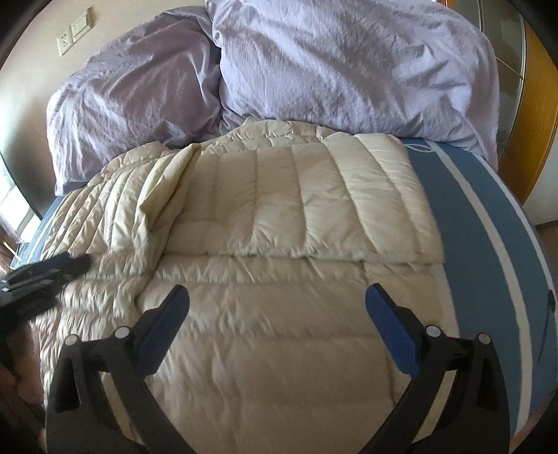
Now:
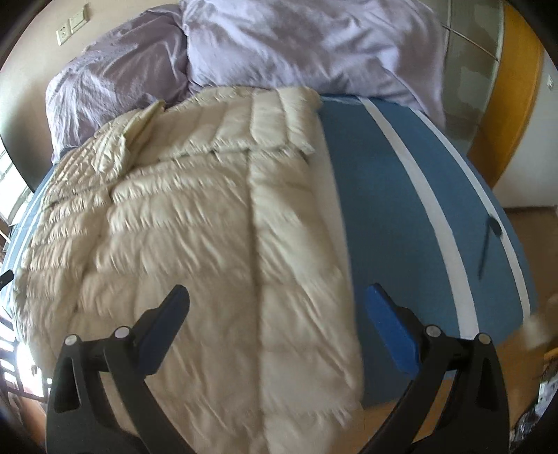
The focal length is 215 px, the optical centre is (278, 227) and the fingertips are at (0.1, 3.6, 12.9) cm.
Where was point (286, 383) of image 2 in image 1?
out of view
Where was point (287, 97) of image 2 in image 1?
[383, 157]
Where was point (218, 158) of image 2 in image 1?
[316, 269]
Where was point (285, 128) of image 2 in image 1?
[412, 229]
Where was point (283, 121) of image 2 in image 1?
[404, 212]
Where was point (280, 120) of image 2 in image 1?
[399, 209]
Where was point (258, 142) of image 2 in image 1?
[379, 251]
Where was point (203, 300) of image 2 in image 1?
out of view
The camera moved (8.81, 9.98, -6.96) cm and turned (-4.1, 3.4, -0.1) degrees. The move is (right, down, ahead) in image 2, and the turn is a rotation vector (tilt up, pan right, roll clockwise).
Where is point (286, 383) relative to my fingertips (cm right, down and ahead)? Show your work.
In image 1: out of view, so can't triangulate
Depth by eye ≈ 9.9 cm
Right of the camera ≈ 0.5 cm
Down from the camera ≈ 8.9 cm
From the fingertips = (right, down, depth) − fingertips = (0.5, 8.9, 9.9) − (0.1, 3.6, 12.9) = (0.4, 5.3, -3.0) cm
Would closing now pinch that exact spot? no
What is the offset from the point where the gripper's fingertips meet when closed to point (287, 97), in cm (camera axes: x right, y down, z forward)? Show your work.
In image 1: (383, 157)
Lens distortion: too large to triangulate
Depth by eye ≈ 27.1 cm
Right of the camera ≈ 1.3 cm
Down from the camera ≈ -18.8 cm
From the fingertips = (right, down, depth) − fingertips = (1.3, -18.8, 27.1) − (0.1, 3.6, 12.9) = (1.2, -22.4, 14.2) cm
Would closing now pinch that exact spot? no
